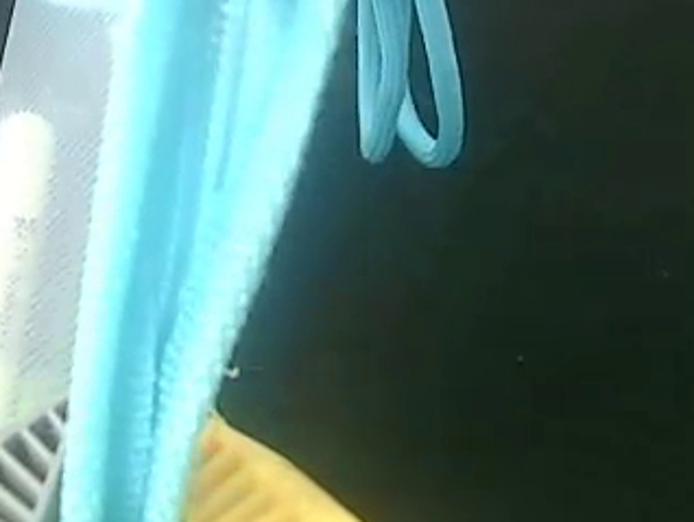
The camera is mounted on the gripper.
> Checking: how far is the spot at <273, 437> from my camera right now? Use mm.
275 millimeters.
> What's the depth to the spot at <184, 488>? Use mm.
112 millimeters.
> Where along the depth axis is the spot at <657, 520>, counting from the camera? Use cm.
25.2 centimeters.
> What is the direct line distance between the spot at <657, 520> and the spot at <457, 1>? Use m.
0.185 meters.
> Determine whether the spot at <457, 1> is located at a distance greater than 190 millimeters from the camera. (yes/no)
Yes.
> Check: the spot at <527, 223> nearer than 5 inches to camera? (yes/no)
No.
